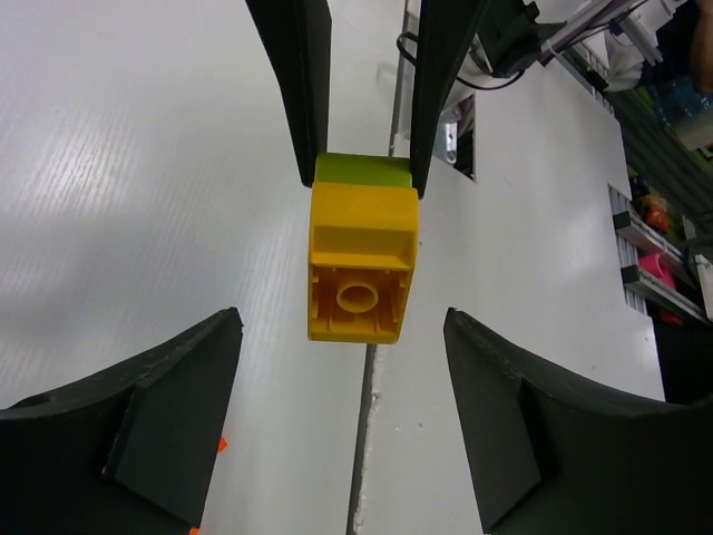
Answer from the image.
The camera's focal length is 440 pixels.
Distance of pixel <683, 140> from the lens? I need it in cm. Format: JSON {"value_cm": 416.9}
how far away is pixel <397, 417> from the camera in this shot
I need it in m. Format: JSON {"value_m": 0.376}
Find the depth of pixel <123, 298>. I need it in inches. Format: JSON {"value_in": 10.9}
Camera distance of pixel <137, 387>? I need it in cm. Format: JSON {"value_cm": 8.3}
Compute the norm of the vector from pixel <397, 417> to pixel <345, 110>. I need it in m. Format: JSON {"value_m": 0.301}
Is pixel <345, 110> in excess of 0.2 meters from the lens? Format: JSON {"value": true}
